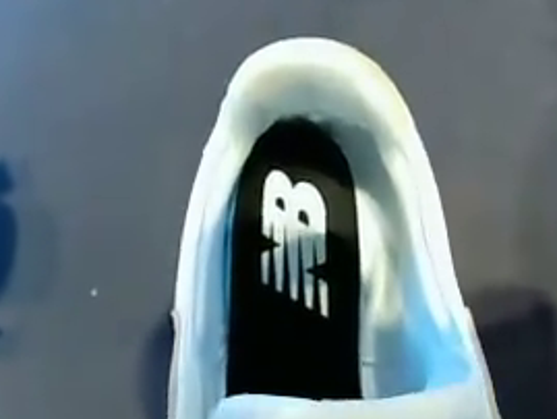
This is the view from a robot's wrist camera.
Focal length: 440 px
Input: between pixel 257,92 and pixel 112,196 which is further from camera
Output: pixel 112,196
Input: how far pixel 112,196 from pixel 257,92
Report lengths in mm.
Output: 155
Input: If I'm looking through this camera, how far away is pixel 83,252? Report lengths in mm.
Output: 239
Input: Find the distance between pixel 454,150 and pixel 90,164. Report lengths in mm.
Output: 209
Input: Give the depth of pixel 83,357 relative to the camera. Report lengths in mm.
Output: 224
Input: Range to pixel 52,278? Report lengths in mm.
Output: 238
Input: What's the distance from my viewpoint to pixel 90,164? Report lengths in mm.
Output: 252
